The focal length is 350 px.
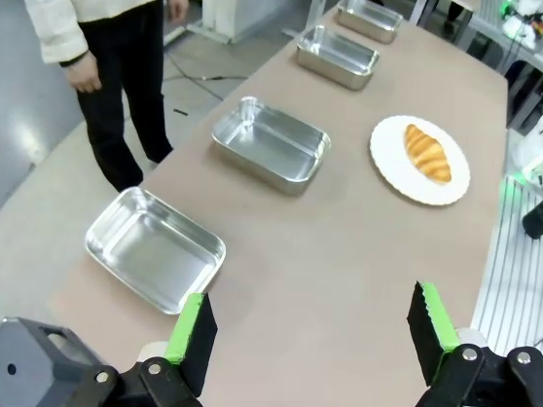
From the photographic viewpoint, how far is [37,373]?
2.392ft

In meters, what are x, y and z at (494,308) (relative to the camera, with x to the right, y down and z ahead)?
(0.515, 0.244, 0.679)

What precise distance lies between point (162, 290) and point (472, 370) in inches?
18.30

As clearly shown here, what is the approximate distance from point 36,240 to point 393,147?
1.544 m

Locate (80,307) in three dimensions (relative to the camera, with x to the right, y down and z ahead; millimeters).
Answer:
(-282, 151, 452)

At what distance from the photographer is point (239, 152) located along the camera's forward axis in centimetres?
56.5

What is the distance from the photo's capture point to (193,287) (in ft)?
1.612

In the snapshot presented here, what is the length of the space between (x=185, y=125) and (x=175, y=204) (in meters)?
1.365

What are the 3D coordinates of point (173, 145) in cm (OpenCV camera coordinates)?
(-50.0, -29.4, 174.1)

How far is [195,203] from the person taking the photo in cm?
56.3

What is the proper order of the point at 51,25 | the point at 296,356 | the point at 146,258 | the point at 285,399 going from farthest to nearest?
the point at 51,25, the point at 146,258, the point at 296,356, the point at 285,399

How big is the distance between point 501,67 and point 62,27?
201.9 cm

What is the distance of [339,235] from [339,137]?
21.4 centimetres

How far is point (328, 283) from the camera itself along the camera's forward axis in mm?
522

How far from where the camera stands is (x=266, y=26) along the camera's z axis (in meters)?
2.399

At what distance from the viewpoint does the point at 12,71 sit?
1.918 meters

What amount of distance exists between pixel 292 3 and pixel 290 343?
2806 mm

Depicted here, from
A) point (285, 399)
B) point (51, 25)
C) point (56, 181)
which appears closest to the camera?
point (285, 399)

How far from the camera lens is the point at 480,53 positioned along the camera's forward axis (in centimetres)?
218.5

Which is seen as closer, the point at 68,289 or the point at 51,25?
the point at 68,289

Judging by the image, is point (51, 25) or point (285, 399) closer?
point (285, 399)

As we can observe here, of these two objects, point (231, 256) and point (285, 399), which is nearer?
point (285, 399)

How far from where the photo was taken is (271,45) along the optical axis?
2.281 metres
